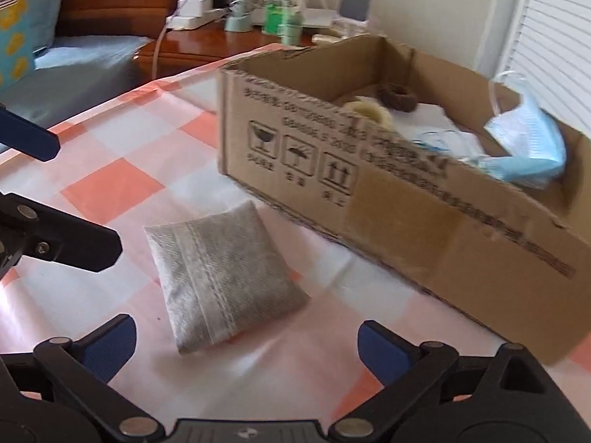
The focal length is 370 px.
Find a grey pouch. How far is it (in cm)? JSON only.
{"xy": [222, 272], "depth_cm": 17.3}
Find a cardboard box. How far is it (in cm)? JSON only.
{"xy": [431, 213], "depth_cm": 15.6}
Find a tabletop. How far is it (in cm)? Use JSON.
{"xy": [142, 189], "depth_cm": 23.8}
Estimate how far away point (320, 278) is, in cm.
19.1
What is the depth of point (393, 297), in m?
0.183
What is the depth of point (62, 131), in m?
0.280
